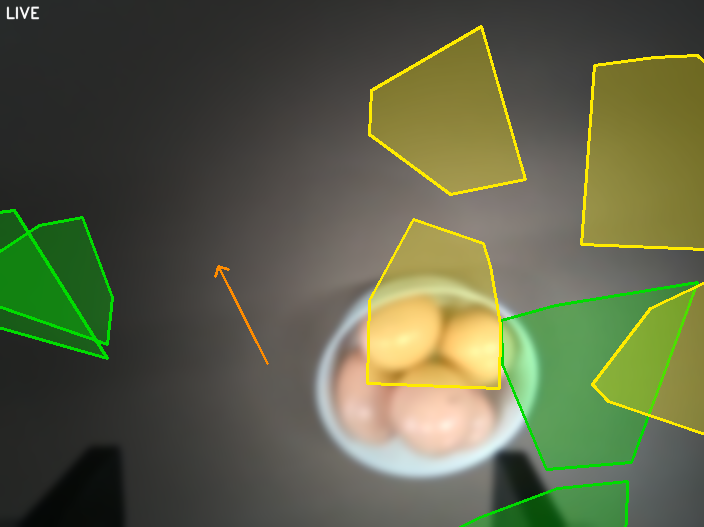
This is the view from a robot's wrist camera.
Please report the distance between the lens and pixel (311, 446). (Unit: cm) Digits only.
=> 41.0
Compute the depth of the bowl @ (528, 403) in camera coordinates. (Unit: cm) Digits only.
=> 35.5
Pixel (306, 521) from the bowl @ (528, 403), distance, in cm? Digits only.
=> 17.8
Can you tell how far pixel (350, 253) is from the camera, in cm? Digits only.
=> 35.9
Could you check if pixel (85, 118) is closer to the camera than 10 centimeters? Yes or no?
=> No
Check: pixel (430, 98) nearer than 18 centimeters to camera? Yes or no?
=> No
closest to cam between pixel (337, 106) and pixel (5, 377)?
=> pixel (337, 106)
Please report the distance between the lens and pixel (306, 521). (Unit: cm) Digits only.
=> 43.3
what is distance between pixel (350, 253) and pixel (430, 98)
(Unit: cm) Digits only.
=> 9.6
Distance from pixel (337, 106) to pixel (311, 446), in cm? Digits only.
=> 21.6
